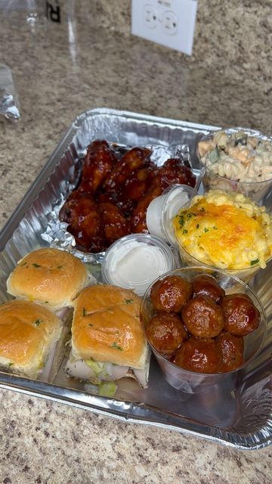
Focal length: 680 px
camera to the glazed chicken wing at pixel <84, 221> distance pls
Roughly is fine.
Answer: The depth is 24 in.
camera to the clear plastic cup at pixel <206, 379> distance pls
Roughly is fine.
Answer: The depth is 20 in.
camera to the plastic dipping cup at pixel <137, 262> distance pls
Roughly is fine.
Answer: The depth is 23 in.
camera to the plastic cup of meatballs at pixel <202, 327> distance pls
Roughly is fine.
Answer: The depth is 19 in.
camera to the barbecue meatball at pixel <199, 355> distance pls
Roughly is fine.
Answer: The depth is 19 in.
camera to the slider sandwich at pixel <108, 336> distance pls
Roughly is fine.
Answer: The depth is 20 in.
